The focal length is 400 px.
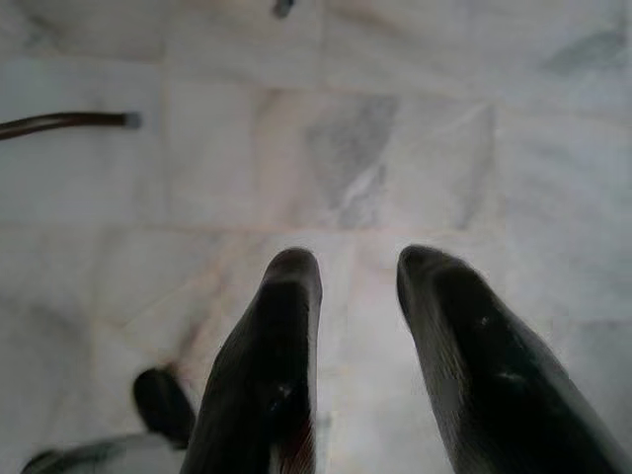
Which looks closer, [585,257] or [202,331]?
[202,331]

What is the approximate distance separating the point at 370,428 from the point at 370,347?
0.127 meters

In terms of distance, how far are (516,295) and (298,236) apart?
421 millimetres

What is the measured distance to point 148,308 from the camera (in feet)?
2.093

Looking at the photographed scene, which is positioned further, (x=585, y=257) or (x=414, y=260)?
(x=585, y=257)

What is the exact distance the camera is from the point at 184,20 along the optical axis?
81.0 centimetres

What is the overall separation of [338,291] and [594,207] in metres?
0.560

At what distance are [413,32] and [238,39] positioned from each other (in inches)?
13.87

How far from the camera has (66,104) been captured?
779mm

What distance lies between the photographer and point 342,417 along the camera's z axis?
0.641 m

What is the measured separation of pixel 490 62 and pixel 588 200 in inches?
13.47

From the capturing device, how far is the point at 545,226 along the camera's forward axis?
774 millimetres

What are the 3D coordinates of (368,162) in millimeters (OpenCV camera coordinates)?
(92, -127, 717)

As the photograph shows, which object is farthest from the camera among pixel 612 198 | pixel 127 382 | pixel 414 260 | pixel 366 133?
pixel 612 198

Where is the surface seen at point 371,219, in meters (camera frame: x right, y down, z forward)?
(0.094, -0.023, 0.698)

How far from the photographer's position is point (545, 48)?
82.4 cm

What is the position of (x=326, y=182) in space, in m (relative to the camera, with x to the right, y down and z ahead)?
(0.015, -0.089, 0.700)

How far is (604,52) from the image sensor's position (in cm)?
83.3

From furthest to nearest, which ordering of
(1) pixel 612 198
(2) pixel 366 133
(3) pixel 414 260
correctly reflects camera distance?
(1) pixel 612 198 → (2) pixel 366 133 → (3) pixel 414 260

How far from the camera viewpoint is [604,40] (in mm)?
835

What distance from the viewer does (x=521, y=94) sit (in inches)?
31.81

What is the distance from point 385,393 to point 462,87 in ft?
1.962
